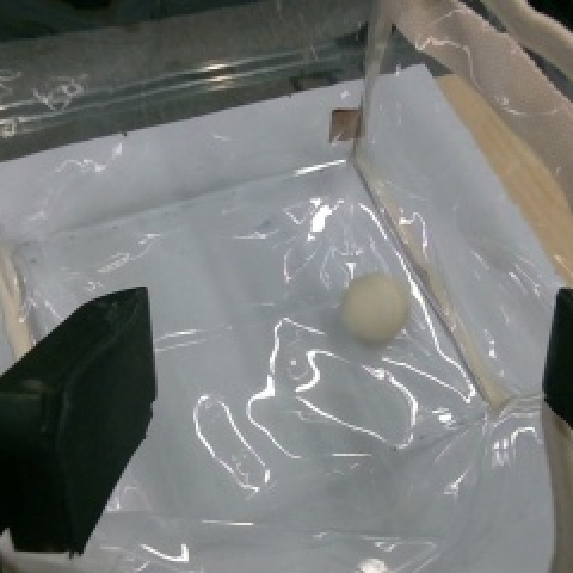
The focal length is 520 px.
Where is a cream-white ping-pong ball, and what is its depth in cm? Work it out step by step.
Position in the image: (376, 294)
Endpoints: (342, 307), (409, 307)
Span in pixels = 409 - 342 = 67 px
Real span ≈ 4.3 cm
Distance = focal length × real span / span in pixels = 520 × 4.3 / 67 = 33.4 cm
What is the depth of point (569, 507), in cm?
9.5
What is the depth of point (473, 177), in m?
0.38
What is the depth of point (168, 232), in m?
0.33
